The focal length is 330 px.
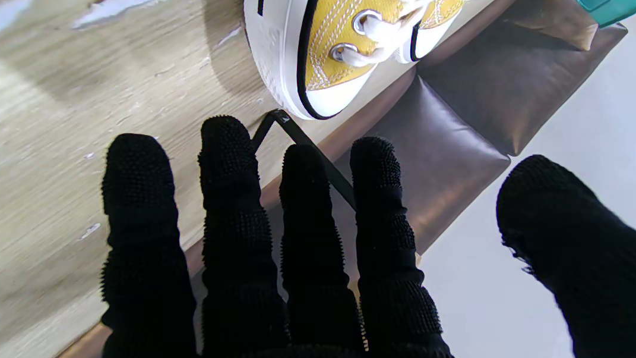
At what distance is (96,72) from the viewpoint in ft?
0.368

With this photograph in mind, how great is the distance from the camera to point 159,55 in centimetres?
12.8

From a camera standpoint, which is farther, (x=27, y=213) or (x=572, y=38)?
(x=572, y=38)

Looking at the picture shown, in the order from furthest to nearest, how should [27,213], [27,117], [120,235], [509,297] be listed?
[509,297], [27,213], [27,117], [120,235]

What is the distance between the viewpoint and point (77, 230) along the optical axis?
0.189 meters

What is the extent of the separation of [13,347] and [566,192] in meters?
0.385

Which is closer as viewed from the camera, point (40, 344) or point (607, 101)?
point (40, 344)

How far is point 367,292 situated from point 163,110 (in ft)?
0.421

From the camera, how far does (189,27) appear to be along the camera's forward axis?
0.128 metres

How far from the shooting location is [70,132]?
125 millimetres

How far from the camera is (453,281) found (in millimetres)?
451

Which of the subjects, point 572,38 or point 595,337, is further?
point 572,38

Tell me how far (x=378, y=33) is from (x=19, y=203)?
170 millimetres

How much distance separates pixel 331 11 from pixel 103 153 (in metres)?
0.123

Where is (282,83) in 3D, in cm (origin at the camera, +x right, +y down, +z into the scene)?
(-1.6, -4.5, 15.0)

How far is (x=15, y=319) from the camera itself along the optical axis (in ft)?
0.724

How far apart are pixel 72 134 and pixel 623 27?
81.1 centimetres

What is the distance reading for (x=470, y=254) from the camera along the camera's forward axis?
0.464 m

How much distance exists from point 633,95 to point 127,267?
738 mm

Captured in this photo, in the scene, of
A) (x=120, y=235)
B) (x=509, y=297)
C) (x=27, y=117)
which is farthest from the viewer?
(x=509, y=297)

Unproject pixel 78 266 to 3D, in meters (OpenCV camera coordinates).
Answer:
(-0.175, 0.064, 0.229)

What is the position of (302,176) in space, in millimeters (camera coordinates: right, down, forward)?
(-6, -1, 117)

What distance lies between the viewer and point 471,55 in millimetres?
546
